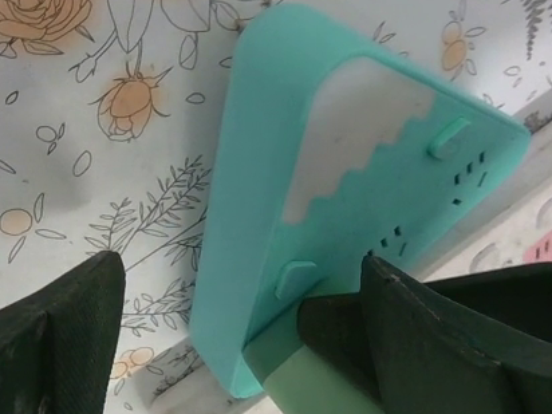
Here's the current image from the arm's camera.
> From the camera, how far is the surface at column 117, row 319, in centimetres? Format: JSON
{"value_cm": 14.0}
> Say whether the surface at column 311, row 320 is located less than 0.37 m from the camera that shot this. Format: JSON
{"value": true}
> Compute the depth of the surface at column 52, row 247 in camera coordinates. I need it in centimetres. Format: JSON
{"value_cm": 15.9}
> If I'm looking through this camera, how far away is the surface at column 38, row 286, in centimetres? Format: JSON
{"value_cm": 16.2}
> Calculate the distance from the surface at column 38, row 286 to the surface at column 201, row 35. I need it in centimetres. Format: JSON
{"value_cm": 9.4}
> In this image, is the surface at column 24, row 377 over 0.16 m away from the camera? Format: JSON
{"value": false}
